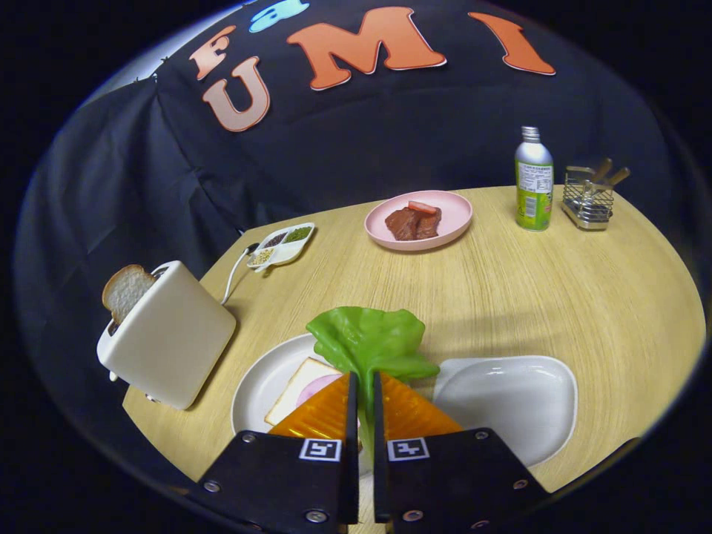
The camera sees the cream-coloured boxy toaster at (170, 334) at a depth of 248 millimeters.
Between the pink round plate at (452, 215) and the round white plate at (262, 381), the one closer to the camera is the round white plate.
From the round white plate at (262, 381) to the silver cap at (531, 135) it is 506 millimeters.
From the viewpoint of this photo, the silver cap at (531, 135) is 221 millimeters away.
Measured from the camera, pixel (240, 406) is 204 millimeters away.
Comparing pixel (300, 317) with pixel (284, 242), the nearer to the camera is pixel (300, 317).
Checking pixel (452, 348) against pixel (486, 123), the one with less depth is pixel (452, 348).
